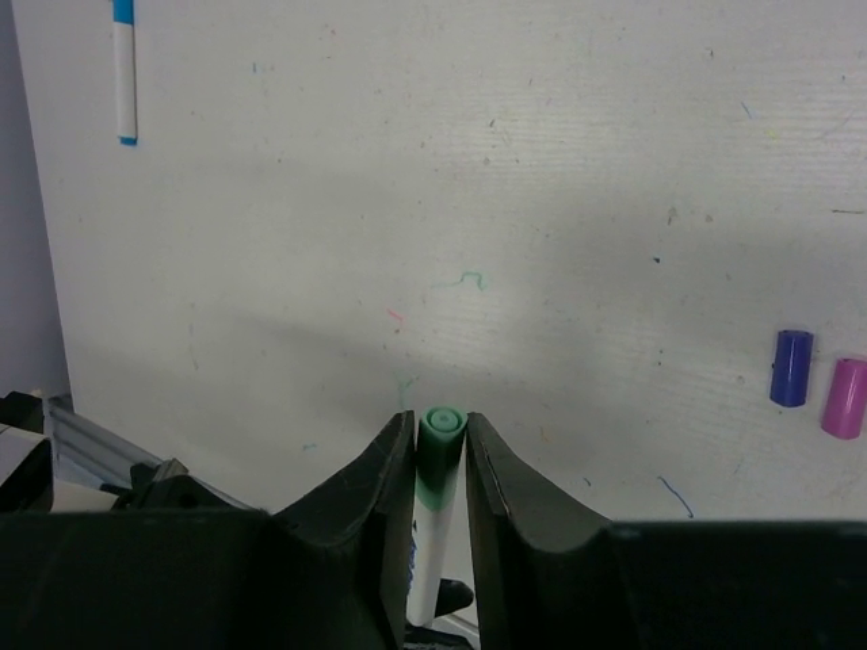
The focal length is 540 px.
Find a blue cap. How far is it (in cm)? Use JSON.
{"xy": [790, 378], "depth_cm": 21.4}
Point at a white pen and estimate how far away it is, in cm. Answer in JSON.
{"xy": [122, 33], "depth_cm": 41.7}
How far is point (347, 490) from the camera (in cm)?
8.9
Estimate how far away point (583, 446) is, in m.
0.278
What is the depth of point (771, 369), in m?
0.224
